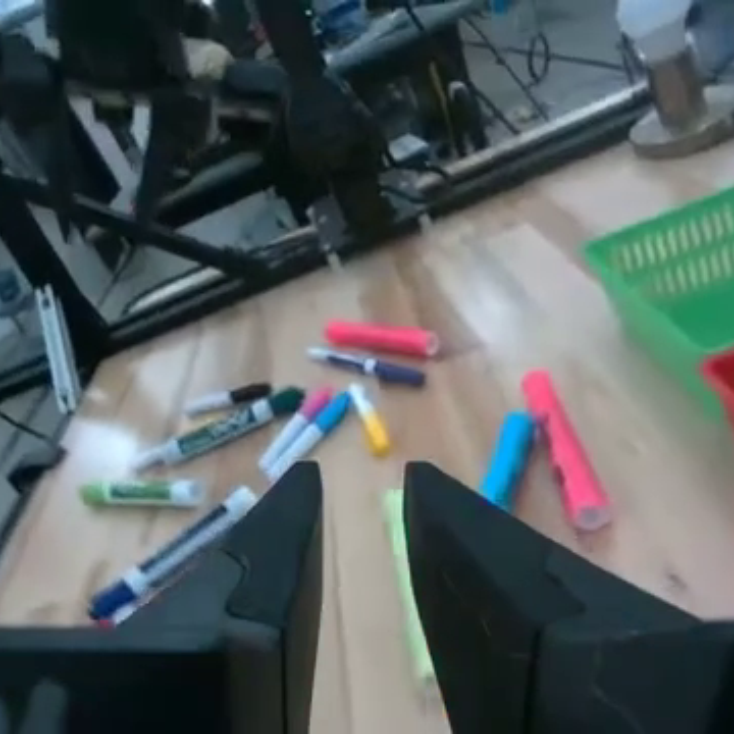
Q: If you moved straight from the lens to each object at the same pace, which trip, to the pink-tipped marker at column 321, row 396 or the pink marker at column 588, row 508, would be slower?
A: The pink-tipped marker.
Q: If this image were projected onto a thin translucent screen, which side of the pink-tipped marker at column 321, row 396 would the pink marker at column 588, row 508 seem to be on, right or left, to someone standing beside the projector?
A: Right.
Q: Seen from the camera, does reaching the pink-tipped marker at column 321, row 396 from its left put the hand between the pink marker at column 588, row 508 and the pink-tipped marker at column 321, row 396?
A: No.
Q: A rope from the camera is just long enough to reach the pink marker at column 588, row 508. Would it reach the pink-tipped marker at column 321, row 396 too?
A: No.
